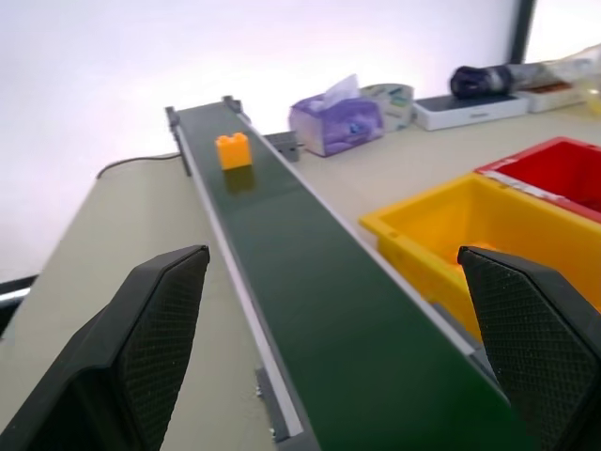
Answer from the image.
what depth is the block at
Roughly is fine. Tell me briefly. The range from the camera to the block is 37cm.
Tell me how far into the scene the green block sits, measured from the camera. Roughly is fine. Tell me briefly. I can't answer that: there isn't a green block in the photo.
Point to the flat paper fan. The camera can't see the flat paper fan from here.
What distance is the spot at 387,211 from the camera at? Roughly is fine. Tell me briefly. The distance from the camera to the spot at 387,211 is 27cm.
